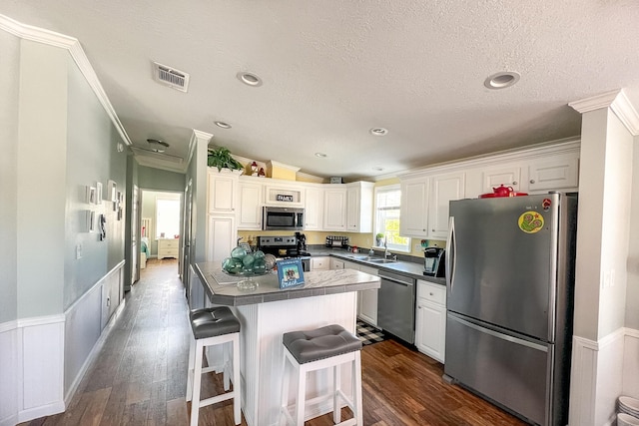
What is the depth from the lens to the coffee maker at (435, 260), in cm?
298.0
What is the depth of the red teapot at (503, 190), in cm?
238.7
